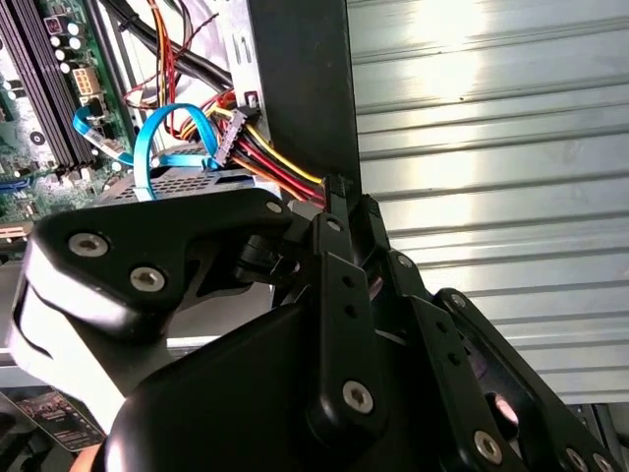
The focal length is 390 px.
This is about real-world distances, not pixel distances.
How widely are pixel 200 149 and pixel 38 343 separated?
225mm

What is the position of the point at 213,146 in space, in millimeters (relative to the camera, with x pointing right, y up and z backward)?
(-59, 52, -229)

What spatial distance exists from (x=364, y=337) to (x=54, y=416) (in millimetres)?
619

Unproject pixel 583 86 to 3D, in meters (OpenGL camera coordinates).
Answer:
(0.215, 0.118, -0.306)

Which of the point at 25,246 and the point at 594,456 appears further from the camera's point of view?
the point at 25,246

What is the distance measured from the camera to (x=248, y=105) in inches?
6.36

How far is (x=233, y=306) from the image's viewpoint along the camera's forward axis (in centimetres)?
24.3

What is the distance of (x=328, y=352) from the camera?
0.070m

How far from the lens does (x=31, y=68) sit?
30.0cm

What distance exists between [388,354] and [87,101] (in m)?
0.316

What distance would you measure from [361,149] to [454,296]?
237 millimetres

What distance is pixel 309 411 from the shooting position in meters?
0.064

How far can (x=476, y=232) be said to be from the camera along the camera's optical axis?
0.373 metres

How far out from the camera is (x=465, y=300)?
12.4cm

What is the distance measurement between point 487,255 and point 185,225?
360mm

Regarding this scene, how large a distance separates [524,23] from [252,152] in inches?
10.10

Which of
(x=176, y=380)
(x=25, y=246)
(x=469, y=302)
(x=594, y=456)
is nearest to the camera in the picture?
(x=176, y=380)

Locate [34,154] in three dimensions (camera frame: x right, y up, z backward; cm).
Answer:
(-24.7, 7.0, -34.1)

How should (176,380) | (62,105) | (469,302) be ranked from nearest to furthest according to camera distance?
(176,380) < (469,302) < (62,105)

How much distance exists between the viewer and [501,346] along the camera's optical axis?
0.351ft

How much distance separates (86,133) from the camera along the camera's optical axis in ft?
0.910

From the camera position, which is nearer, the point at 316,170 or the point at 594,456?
the point at 594,456

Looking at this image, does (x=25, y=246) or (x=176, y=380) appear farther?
(x=25, y=246)
